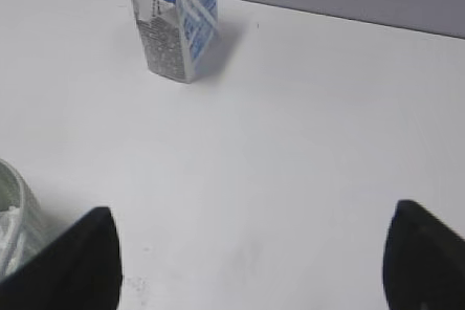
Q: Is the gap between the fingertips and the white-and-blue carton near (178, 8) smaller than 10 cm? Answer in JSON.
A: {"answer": false}
